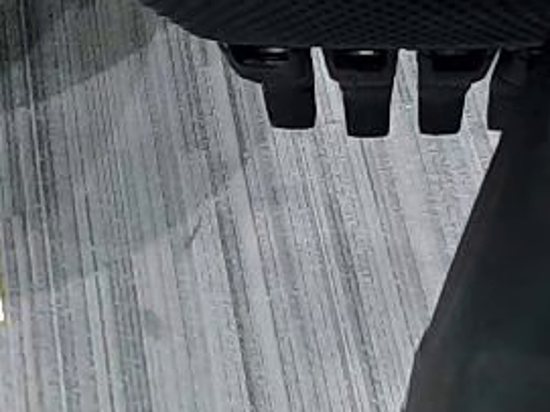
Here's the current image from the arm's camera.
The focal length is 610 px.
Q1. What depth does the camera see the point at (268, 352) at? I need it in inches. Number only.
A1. 25.6

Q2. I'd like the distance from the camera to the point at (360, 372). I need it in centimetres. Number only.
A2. 61.3

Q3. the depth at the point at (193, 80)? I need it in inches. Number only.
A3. 30.1

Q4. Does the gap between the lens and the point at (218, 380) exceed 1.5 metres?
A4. No

